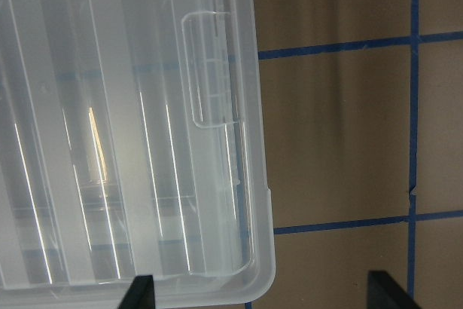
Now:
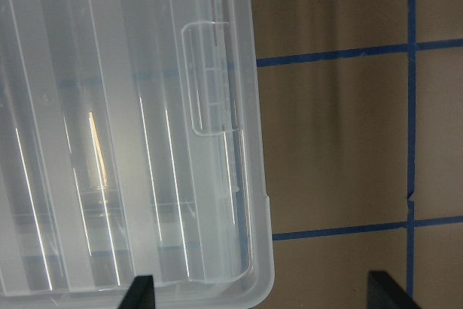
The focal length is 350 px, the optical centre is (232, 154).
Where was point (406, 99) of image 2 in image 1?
[409, 92]
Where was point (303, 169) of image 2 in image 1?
[304, 163]
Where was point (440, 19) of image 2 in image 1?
[443, 11]
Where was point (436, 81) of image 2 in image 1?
[439, 73]
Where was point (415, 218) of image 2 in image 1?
[417, 212]
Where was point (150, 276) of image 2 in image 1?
on the gripper
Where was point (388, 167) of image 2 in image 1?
[390, 161]
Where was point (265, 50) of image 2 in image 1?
[266, 43]
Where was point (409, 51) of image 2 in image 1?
[412, 44]
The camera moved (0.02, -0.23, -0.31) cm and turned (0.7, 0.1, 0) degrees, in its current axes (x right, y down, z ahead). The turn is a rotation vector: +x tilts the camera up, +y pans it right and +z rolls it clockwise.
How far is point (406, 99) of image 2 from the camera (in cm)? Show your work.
In image 1: (409, 92)
Lens distortion: small
Corrected for the turn = (409, 92) rotated by (-0.7, -0.1, 0) degrees = (408, 96)
Parallax in y = 96 - 99 = -3 px, too small to triangulate
Depth: about 46.4 cm
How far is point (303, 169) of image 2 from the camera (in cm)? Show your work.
In image 1: (304, 163)
Lens distortion: small
Corrected for the turn = (304, 163) rotated by (-0.7, -0.1, 0) degrees = (303, 167)
Parallax in y = 167 - 169 = -2 px, too small to triangulate
Depth: about 48.5 cm
